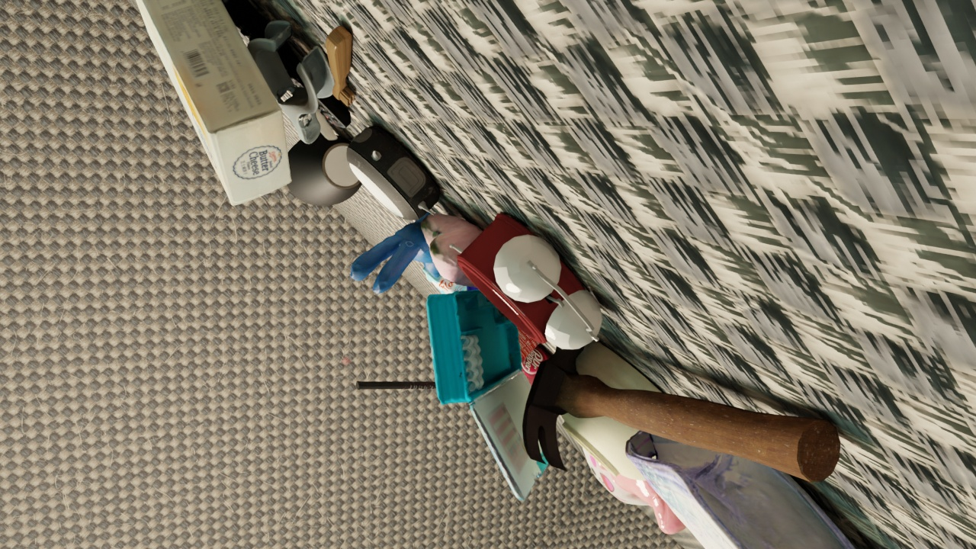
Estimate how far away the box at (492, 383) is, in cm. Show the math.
Edges: (479, 291), (520, 501)
True size across the view ~ 20.3 cm
Size in the image = sqrt((520 - 479)**2 + (501 - 291)**2) = 214 px
Focal length ~ 700 px
Distance from the camera = focal length * true size / size in the image = 700 * 20.3 / 214 = 66.4 cm
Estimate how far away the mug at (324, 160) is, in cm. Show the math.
Edges: (322, 114), (322, 206)
True size across the view ~ 10.6 cm
Size in the image = 206 - 114 = 92 px
Distance from the camera = focal length * true size / size in the image = 700 * 10.6 / 92 = 80.7 cm
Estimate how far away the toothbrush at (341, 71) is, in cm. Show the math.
Edges: (341, 25), (343, 103)
True size across the view ~ 5.7 cm
Size in the image = sqrt((343 - 341)**2 + (103 - 25)**2) = 78 px
Distance from the camera = focal length * true size / size in the image = 700 * 5.7 / 78 = 51.2 cm
